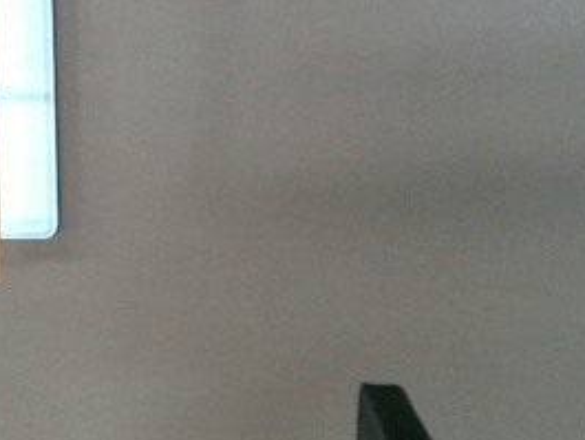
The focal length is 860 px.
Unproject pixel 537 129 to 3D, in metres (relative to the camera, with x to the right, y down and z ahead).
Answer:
(0.178, -0.069, 0.662)

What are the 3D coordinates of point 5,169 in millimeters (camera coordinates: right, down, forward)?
(-208, -36, 600)

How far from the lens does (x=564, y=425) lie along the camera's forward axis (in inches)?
28.72

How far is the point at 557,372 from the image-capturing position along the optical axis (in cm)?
71.7

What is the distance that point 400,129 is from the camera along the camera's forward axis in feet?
2.126

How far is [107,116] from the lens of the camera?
614 millimetres

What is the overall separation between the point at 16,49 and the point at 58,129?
0.067 meters

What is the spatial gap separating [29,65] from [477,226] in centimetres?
35.4

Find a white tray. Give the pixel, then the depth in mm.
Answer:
[23, 14], 575 mm

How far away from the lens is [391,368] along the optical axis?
69.7 cm

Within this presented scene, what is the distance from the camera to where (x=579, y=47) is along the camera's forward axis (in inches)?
25.60

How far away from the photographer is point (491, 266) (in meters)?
0.686

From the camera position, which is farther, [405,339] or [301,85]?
[405,339]

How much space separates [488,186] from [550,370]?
155 mm

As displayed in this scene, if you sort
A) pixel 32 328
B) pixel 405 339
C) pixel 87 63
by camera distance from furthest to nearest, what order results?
pixel 405 339
pixel 32 328
pixel 87 63

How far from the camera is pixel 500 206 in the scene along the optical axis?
0.674m

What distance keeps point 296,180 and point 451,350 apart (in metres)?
0.181

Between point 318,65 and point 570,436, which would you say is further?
point 570,436
